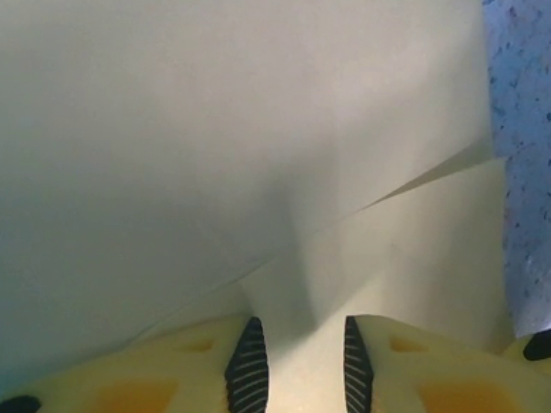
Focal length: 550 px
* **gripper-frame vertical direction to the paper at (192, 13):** Up.
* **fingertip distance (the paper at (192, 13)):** 0.056 metres.
